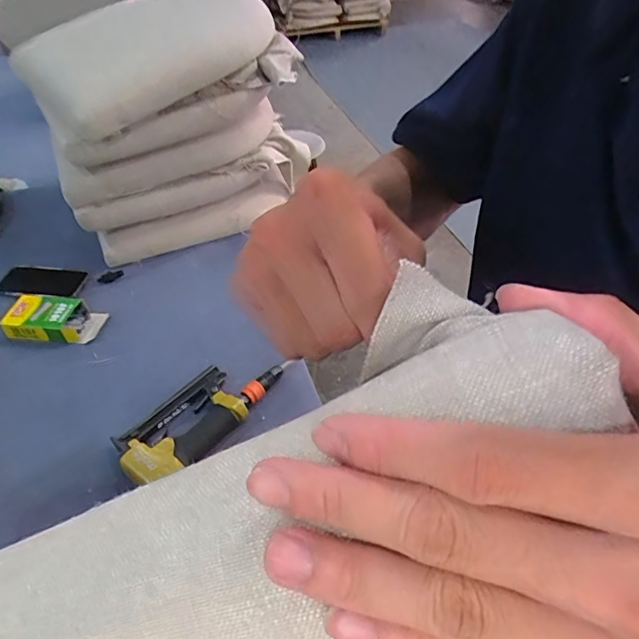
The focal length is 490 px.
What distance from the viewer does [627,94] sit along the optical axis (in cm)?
20.5

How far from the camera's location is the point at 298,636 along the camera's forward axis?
0.137 m

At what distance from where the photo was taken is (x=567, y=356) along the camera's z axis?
0.426ft

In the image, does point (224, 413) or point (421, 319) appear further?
point (224, 413)

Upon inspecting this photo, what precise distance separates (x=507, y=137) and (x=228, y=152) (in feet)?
2.522

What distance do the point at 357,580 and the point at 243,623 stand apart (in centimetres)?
4.2

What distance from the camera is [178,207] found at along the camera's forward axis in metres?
0.962

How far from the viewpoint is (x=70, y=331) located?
2.749 feet

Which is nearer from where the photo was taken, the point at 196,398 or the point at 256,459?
the point at 256,459

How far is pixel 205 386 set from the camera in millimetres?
739

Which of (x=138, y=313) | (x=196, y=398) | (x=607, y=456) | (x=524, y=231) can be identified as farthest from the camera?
(x=138, y=313)

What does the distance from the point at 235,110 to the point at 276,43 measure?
0.136 m

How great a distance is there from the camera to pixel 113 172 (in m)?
0.858

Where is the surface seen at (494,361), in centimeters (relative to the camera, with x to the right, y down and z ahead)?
(5.0, 1.2, 13.9)

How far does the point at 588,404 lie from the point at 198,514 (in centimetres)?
12.0

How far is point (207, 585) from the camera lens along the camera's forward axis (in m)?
0.145

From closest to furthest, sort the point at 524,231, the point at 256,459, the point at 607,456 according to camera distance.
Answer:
the point at 607,456, the point at 256,459, the point at 524,231

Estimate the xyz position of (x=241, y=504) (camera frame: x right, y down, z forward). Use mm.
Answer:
(-24, 57, 151)

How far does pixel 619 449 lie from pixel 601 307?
0.061m

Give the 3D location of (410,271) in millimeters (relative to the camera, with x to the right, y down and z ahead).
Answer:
(32, -17, 172)

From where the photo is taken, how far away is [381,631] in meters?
0.124

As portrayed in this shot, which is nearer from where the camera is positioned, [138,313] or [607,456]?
[607,456]

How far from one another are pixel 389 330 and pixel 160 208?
2.878ft
